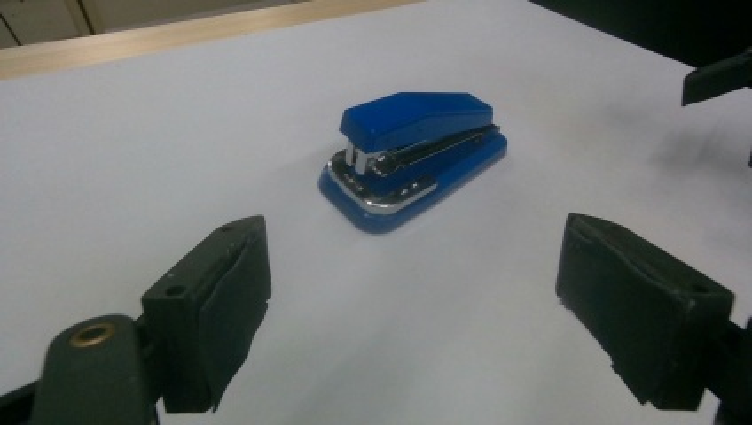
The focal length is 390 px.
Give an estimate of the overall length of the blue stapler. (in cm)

Roughly 11 cm.

